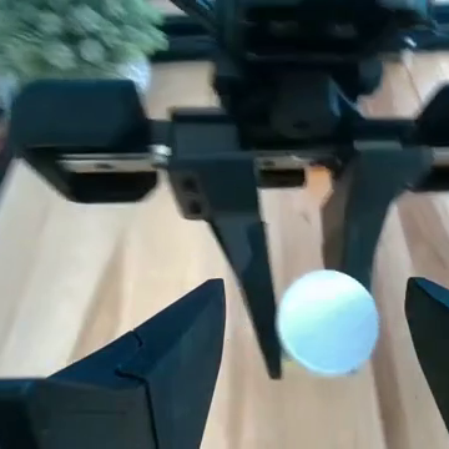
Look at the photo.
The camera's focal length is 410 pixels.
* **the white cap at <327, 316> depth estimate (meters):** 0.098
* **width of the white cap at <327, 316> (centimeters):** 2.5
